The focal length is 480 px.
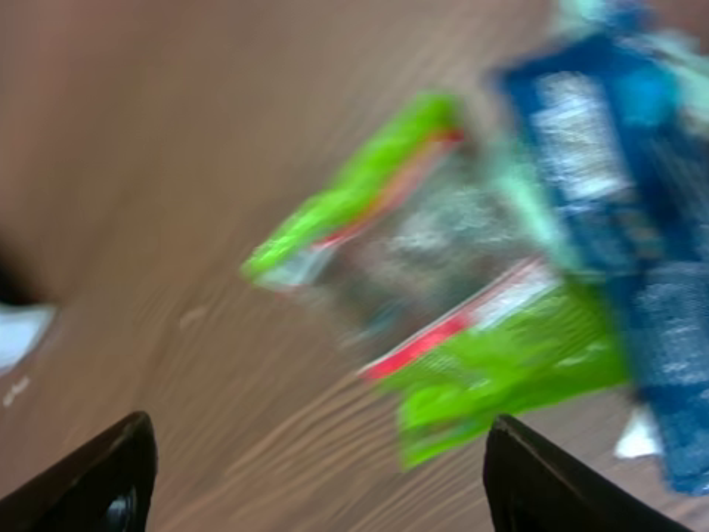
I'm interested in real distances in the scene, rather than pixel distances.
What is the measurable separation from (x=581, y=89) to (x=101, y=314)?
383mm

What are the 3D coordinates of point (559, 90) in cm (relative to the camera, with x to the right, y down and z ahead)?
(8.1, -7.0, 19.6)

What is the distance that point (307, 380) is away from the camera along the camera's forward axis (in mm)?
332

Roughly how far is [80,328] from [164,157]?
188 millimetres

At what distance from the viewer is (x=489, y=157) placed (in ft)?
0.834

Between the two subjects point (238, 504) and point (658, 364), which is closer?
point (658, 364)

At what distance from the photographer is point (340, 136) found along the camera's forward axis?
28.5 centimetres

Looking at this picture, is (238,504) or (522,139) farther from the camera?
(238,504)

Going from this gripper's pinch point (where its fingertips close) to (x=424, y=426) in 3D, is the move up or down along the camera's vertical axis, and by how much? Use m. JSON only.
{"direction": "down", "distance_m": 0.059}

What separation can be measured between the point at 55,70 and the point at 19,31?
47 mm

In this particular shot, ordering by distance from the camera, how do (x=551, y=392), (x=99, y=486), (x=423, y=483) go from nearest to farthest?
(x=99, y=486)
(x=551, y=392)
(x=423, y=483)

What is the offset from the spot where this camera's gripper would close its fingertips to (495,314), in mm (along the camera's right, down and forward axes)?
(72, -12, 130)

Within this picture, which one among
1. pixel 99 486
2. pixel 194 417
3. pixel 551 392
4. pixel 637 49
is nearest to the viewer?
pixel 99 486

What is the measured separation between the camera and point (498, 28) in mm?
243

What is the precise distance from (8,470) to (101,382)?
0.228 meters

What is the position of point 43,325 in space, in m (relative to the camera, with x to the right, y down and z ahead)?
(-0.292, 0.056, 0.427)

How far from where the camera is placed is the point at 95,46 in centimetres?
33.6

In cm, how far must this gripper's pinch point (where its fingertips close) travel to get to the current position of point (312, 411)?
25.2

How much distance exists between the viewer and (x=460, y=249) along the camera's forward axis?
23.4 cm

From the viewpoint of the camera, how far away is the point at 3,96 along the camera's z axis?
0.381 meters

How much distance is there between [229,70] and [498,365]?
0.781ft

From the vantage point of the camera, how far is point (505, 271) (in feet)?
0.722

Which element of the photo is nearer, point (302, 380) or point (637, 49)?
point (637, 49)

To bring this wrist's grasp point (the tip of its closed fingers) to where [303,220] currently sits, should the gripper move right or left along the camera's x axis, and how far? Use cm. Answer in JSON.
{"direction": "left", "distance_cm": 2.1}

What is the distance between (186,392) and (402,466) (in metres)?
0.179

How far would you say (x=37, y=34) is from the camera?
35.3 cm

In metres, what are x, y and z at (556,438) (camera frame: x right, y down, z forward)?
(0.113, 0.097, 0.278)
